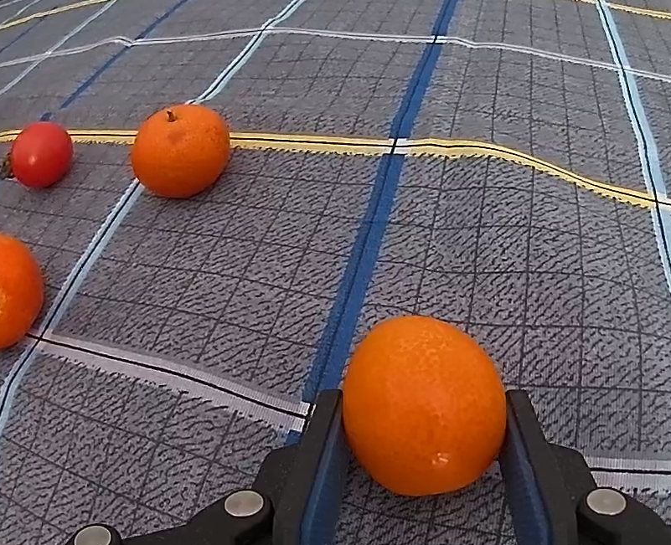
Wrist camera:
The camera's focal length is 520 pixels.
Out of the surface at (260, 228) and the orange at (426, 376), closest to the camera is the orange at (426, 376).
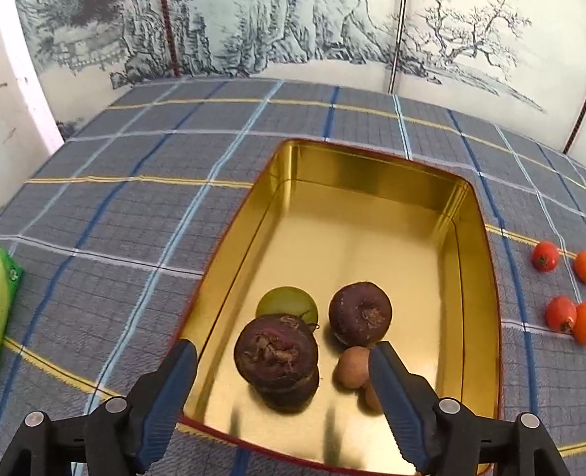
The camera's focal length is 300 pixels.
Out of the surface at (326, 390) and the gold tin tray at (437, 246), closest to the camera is the surface at (326, 390).
